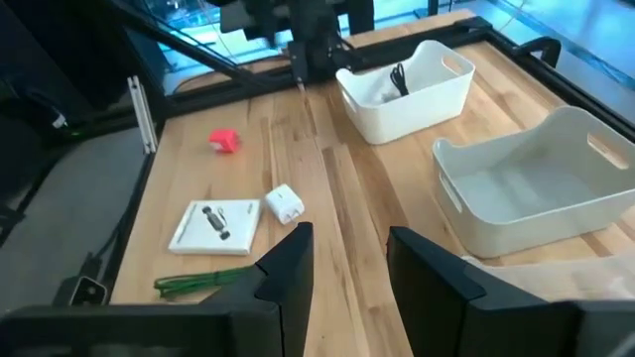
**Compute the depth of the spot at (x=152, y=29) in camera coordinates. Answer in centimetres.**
~58.1 centimetres

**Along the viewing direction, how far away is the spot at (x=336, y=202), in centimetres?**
~46.2 centimetres

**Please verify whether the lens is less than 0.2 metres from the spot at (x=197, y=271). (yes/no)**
No

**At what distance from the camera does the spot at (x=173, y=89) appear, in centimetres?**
~72.0 centimetres

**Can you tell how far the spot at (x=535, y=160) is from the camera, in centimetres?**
~44.6 centimetres

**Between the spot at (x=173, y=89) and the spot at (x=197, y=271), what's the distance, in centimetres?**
~47.2 centimetres

